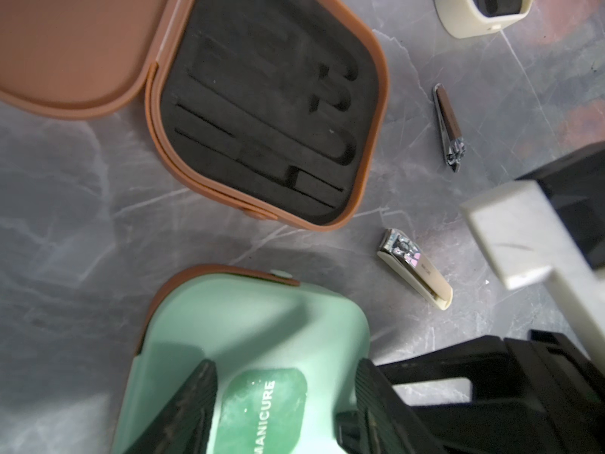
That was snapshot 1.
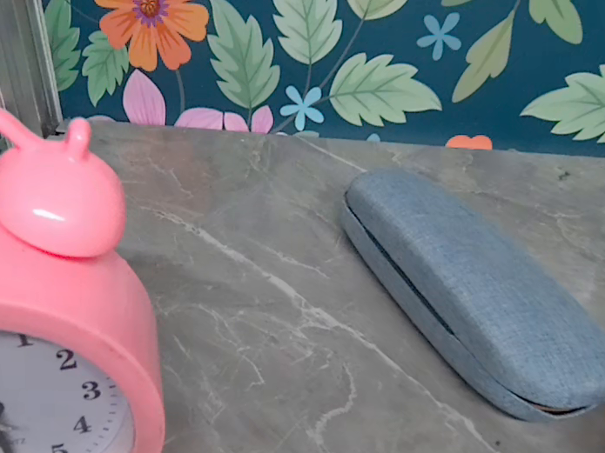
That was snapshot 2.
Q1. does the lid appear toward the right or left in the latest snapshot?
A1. right

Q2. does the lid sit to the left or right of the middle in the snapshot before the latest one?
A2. left

